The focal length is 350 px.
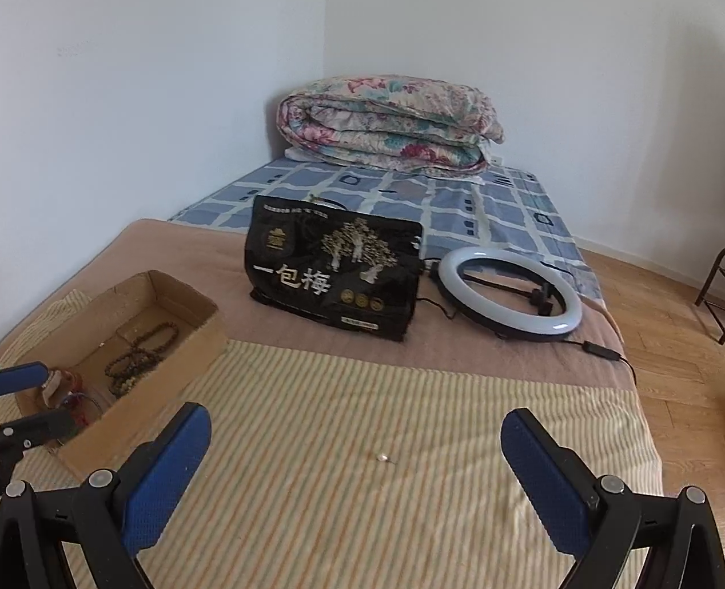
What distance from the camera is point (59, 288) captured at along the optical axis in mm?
487

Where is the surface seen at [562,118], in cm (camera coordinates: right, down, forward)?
(88.8, -77.9, 123.1)

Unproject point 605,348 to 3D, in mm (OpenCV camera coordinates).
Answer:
(372, 79, 440)

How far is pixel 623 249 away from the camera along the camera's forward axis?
144.9 centimetres

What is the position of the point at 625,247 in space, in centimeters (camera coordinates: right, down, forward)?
(136.3, -25.3, 144.2)

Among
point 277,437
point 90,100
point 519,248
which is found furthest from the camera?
point 519,248

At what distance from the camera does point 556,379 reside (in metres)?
0.401

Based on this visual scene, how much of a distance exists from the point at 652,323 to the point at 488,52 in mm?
1312

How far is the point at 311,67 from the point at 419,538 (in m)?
1.610

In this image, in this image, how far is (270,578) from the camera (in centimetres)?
20.5

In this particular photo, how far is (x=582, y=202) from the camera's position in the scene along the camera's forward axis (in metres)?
1.409

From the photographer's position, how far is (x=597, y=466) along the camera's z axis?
0.286m

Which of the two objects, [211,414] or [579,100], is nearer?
[211,414]

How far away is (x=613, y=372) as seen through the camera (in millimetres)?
413

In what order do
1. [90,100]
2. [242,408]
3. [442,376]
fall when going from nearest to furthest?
1. [242,408]
2. [442,376]
3. [90,100]

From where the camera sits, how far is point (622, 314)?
1112 mm

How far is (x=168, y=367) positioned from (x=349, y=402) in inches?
7.68

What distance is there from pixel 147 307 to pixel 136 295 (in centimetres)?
2.9

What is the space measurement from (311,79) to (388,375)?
1408 mm

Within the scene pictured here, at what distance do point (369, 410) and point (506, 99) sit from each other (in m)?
1.467

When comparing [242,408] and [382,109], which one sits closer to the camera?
[242,408]

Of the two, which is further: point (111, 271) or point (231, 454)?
point (111, 271)

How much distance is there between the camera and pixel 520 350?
44.7 cm
